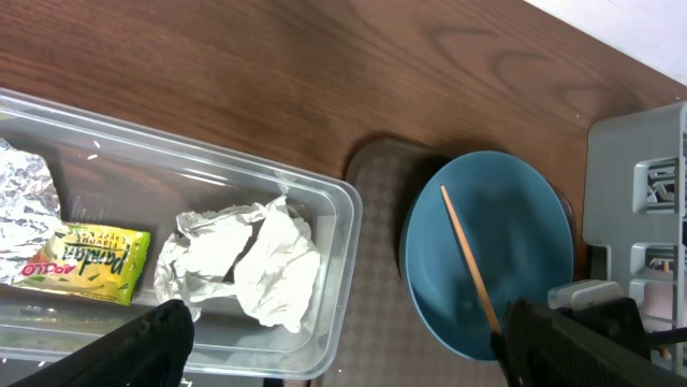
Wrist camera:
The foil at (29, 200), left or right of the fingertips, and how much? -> 22.8 cm to the left.
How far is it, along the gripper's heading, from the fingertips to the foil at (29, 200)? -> Around 15.0 cm.
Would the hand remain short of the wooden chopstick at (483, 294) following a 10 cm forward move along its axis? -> Yes.
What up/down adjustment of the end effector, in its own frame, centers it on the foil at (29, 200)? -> 4.1 cm down.
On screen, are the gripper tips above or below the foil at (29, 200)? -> Below.
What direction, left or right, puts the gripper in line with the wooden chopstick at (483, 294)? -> Right.
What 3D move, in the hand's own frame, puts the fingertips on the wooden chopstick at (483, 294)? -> 14.2 cm to the right, 17.7 cm down, 20.6 cm forward.
